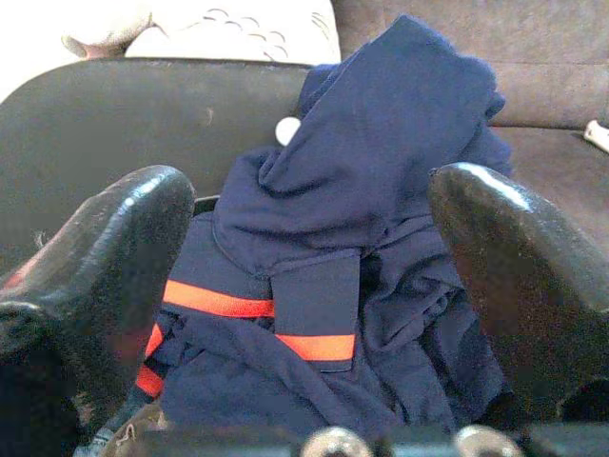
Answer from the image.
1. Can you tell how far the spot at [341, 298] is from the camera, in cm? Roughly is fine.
About 21 cm
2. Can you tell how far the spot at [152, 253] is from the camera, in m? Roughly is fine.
About 0.08 m
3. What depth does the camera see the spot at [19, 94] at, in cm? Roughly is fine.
About 30 cm
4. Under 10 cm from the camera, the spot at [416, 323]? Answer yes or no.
No
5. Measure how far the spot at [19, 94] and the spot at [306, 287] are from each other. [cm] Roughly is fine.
About 27 cm
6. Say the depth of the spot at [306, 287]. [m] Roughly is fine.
About 0.22 m
